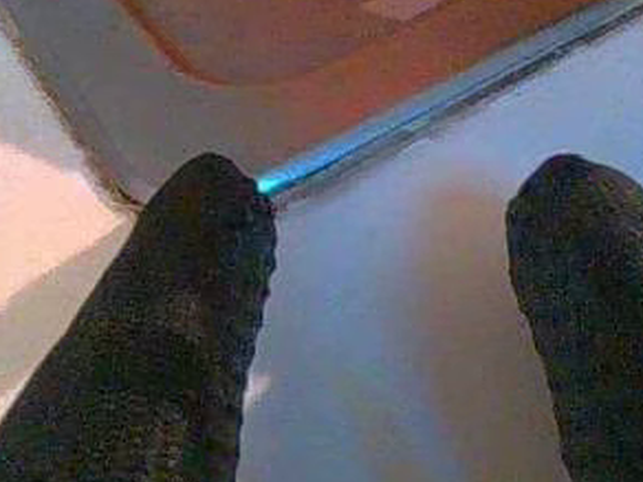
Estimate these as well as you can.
1. Is the spot at pixel (360, 243) or the spot at pixel (575, 381) the nearer one?
The spot at pixel (575, 381)
2. Range to the spot at pixel (31, 247)? No need to be exact.
5 in
3. In this picture, how far from the camera is the spot at pixel (84, 58)? No need to be exact.
6 in
4. Work out whether the spot at pixel (212, 185) or the spot at pixel (205, 82) is the more distant one.
The spot at pixel (205, 82)
5. What is the depth value of the spot at pixel (331, 216)? No need to be exact.
5 in
